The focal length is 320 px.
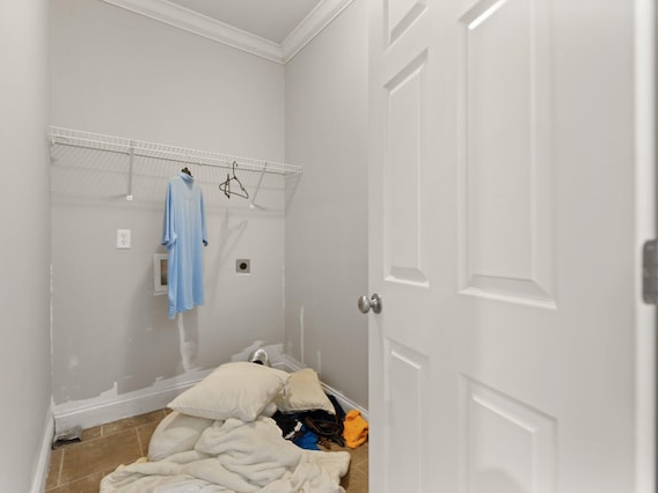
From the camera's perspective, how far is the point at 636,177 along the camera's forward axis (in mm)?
418

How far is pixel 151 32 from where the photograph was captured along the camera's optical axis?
2158mm

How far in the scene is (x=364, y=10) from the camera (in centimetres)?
193

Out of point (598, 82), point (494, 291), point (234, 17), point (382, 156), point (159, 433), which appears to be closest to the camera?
point (598, 82)

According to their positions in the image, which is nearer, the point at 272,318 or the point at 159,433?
the point at 159,433

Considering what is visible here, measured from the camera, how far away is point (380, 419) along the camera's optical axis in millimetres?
1032

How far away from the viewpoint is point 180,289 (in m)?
2.00

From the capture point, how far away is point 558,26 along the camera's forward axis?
1.71 feet

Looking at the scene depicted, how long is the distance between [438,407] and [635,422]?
0.42m

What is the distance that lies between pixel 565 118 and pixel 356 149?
1539 millimetres

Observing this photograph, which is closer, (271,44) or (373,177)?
(373,177)

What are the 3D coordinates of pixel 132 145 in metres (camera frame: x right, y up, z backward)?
(-1.17, 0.60, -1.94)

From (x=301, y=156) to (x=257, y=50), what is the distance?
921 millimetres

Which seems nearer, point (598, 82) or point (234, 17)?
point (598, 82)

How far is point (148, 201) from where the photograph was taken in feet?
7.04

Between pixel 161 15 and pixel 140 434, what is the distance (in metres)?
2.65

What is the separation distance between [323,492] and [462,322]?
108 centimetres

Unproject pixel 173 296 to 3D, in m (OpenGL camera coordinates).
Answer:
(-0.94, -0.30, -1.95)

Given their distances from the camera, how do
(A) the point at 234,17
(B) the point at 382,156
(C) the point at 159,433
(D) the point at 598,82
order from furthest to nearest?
1. (A) the point at 234,17
2. (C) the point at 159,433
3. (B) the point at 382,156
4. (D) the point at 598,82

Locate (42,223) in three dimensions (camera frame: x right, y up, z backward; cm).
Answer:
(-138, 11, -157)

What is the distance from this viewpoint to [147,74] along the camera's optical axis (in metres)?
2.14

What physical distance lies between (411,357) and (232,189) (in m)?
1.99

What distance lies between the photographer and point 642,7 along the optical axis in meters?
0.41
